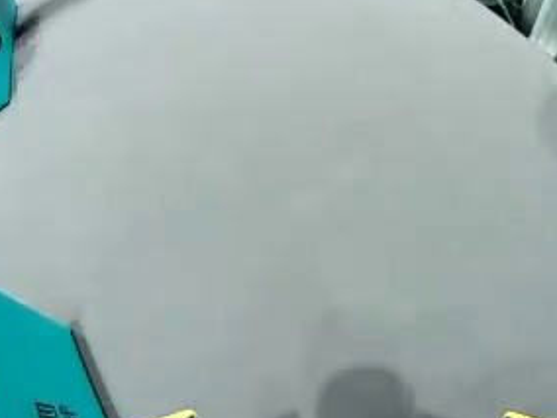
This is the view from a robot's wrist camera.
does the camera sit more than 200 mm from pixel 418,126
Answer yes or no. yes
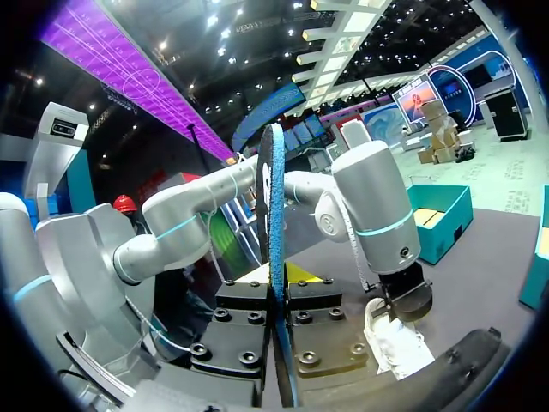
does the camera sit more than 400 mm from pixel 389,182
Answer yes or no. no
